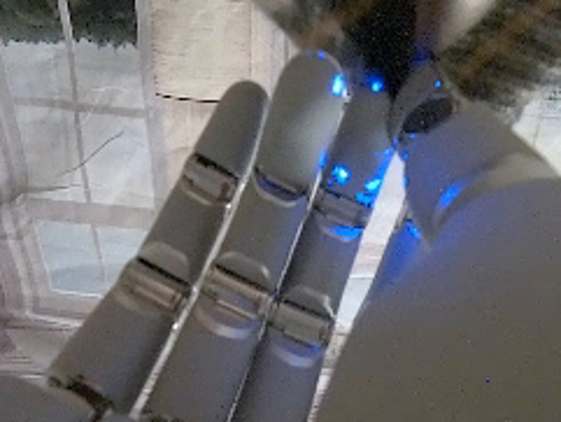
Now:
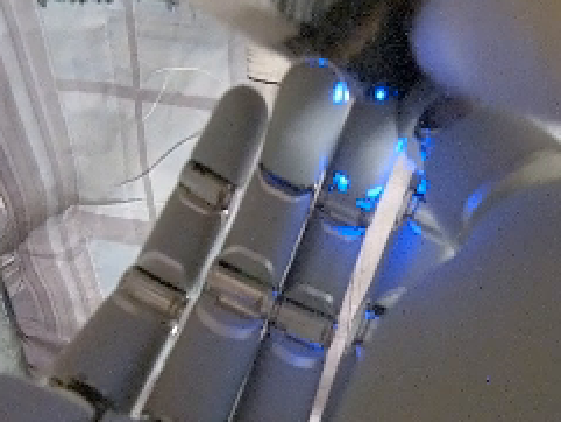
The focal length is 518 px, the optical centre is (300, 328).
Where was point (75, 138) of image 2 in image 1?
[27, 141]
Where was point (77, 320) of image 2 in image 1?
[24, 294]
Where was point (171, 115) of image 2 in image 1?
[101, 121]
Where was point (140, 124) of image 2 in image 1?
[78, 129]
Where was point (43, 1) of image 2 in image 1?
[5, 41]
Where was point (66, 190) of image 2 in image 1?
[18, 181]
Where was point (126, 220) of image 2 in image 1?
[67, 202]
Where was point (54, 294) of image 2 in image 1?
[4, 270]
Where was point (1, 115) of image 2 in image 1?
out of view
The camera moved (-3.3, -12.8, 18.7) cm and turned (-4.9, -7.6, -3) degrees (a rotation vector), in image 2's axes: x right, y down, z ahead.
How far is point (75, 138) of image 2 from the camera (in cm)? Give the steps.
Match in image 1: (27, 141)
Lens distortion: small, but non-square pixels can throw off triangulation
Depth ≈ 49.3 cm
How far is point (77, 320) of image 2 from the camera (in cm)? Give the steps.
Match in image 1: (24, 294)
Lens distortion: small
With the camera's turn undone = (24, 294) rotated by (4.9, 7.6, 3) degrees = (108, 240)
Shift in y = 240 − 320 = -80 px
Pixels from centre = 240 − 328 = -88 px
Depth = (focal length × move down − pixels from centre × move ahead) ÷ shift = (518 × (-12.8) − (-88) × 18.7) ÷ (-80) = (-6630.4 − (-1645.6)) ÷ (-80) = -4984.8 ÷ (-80) = 62.3 cm
